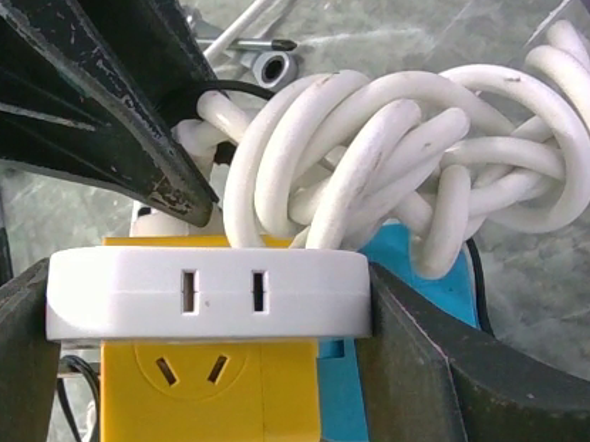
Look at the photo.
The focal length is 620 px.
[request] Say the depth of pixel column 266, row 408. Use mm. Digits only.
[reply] 131
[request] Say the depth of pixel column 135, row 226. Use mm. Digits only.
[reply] 187
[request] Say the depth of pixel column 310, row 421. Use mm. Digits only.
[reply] 132
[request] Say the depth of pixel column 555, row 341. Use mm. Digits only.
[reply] 198
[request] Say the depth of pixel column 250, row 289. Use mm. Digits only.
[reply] 111
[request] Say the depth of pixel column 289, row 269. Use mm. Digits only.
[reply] 114
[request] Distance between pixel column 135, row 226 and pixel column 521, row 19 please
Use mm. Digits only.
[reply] 168
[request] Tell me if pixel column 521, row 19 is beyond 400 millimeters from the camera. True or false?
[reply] False
